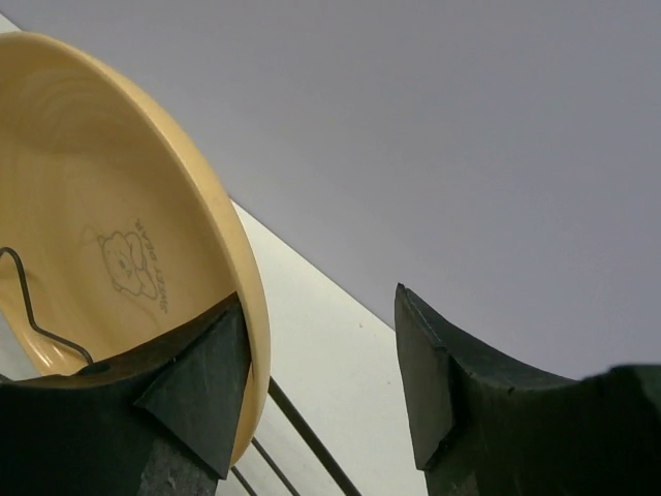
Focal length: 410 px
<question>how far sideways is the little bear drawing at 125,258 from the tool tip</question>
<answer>Estimate: 9.0 centimeters to the left.</answer>
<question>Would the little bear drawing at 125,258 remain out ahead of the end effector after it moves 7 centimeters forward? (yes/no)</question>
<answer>no</answer>
